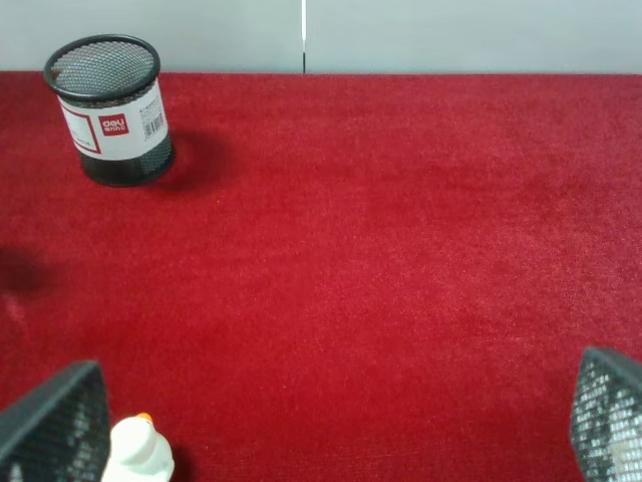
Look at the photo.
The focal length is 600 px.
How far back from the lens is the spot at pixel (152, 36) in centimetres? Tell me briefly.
Looks like 65 centimetres.
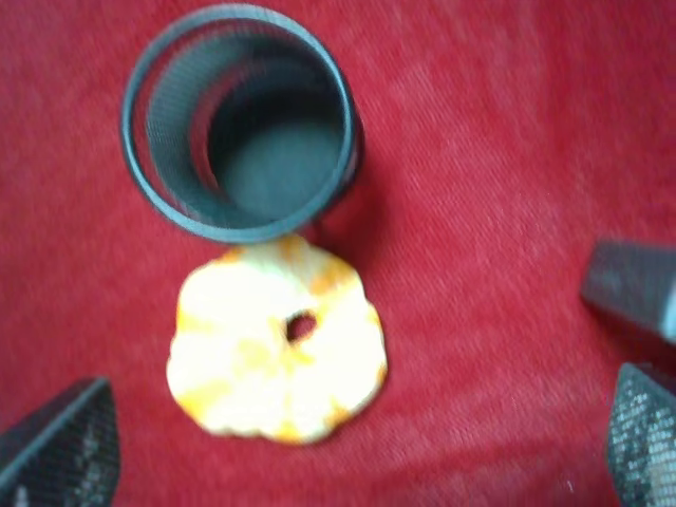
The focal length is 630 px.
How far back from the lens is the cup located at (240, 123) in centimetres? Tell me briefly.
Looks like 31 centimetres.
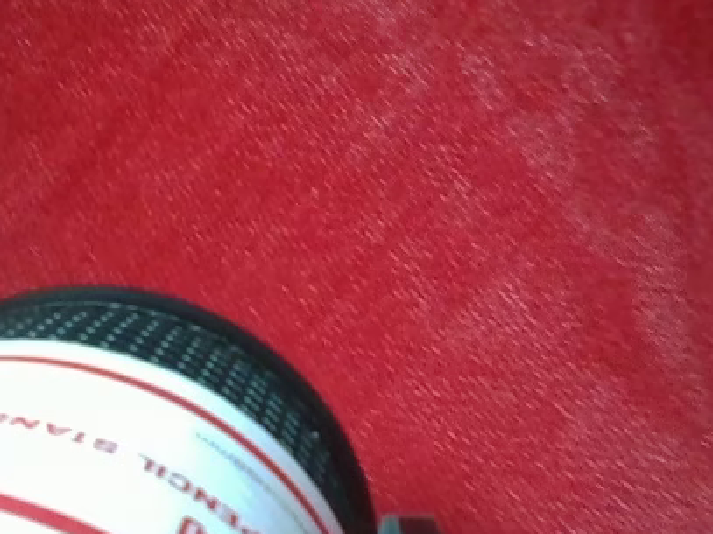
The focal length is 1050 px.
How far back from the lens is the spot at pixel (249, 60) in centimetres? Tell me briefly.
Looks like 30 centimetres.
